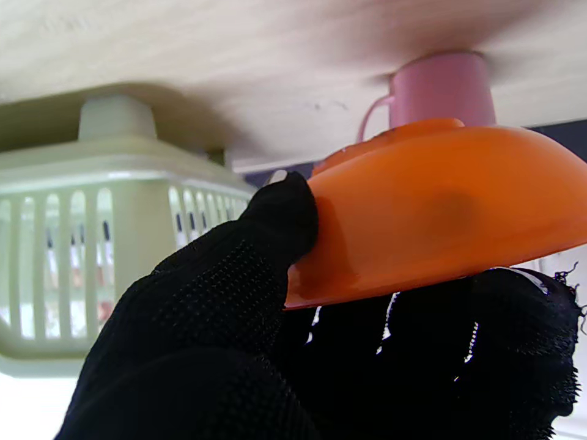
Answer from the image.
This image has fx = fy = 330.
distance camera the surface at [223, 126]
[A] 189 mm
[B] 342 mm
B
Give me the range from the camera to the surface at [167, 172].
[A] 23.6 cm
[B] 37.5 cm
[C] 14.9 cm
A
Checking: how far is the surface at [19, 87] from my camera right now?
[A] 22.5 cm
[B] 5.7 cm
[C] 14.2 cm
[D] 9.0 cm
A
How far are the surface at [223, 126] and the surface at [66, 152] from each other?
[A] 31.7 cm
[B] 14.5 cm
B
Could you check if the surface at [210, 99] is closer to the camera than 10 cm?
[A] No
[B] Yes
A
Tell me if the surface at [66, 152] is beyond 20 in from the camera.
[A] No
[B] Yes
A
